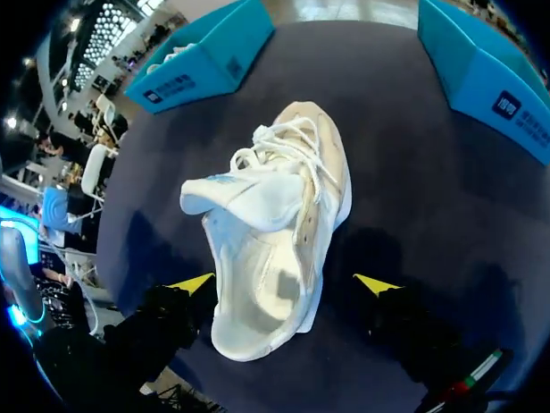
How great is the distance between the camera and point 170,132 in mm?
394

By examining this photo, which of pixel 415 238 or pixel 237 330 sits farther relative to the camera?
pixel 415 238

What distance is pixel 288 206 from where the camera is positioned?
11.0 cm

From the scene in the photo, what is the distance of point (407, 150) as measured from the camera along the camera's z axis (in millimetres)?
199

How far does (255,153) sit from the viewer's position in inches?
6.48

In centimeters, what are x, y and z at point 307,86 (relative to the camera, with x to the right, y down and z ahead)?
(5.4, -20.9, 27.6)

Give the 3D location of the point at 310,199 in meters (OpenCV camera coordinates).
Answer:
(0.024, -0.005, 0.128)

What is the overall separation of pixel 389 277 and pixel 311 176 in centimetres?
15.6

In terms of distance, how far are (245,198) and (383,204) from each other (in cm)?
18.3

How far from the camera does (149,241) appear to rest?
340mm

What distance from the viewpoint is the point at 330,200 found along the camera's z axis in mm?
169

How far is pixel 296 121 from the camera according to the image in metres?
0.16

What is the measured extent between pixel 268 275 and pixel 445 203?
0.24m

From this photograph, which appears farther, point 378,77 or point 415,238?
point 378,77

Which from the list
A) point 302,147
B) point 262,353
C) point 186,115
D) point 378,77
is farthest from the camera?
point 186,115

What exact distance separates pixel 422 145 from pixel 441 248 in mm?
141

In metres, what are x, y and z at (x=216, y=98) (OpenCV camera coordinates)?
(-0.132, -0.238, 0.354)

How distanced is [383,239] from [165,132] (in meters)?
0.52

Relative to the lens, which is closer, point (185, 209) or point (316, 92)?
point (185, 209)

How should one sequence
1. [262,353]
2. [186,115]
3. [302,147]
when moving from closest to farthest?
1. [262,353]
2. [302,147]
3. [186,115]

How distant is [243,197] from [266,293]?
141 millimetres

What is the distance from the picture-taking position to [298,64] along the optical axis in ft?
0.97

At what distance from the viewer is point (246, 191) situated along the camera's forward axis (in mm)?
90
